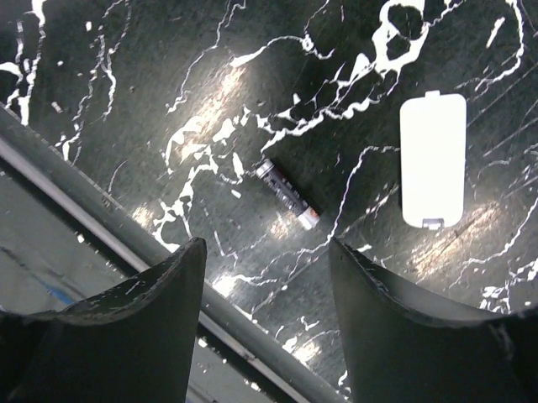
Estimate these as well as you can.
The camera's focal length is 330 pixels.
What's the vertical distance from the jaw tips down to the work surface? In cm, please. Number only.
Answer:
4.1
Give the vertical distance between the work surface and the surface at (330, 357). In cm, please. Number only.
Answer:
0.0
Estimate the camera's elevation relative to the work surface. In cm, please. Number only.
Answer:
16.9
